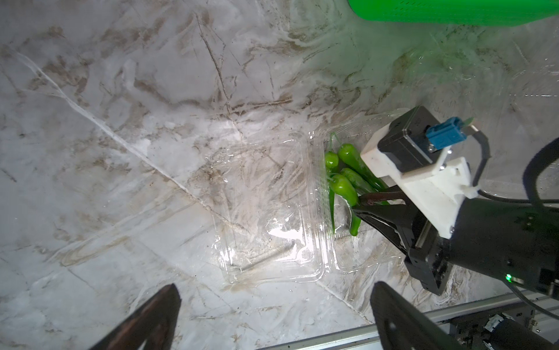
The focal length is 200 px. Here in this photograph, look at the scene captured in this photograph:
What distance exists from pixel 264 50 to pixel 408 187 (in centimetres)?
21.3

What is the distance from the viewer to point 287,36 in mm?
243

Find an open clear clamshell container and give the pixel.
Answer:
[272, 211]

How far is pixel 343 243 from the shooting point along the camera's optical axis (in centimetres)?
29.2

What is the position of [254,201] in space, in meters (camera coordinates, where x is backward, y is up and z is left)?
(-0.258, -0.025, 0.029)

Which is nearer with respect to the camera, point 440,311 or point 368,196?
point 368,196

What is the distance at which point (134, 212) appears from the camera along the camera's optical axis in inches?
9.10

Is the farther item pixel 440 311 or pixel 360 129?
pixel 440 311

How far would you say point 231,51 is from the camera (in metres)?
0.232

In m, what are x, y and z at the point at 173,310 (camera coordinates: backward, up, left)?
(-0.089, -0.055, 0.047)

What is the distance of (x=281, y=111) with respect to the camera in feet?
0.827

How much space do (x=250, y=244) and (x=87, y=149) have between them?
0.694ft

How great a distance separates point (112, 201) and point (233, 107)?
0.172m

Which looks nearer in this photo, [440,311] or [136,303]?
[136,303]

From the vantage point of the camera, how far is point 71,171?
21.4cm

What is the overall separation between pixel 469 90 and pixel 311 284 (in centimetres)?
37.2

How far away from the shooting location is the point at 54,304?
0.739 feet

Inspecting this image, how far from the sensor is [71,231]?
8.68 inches
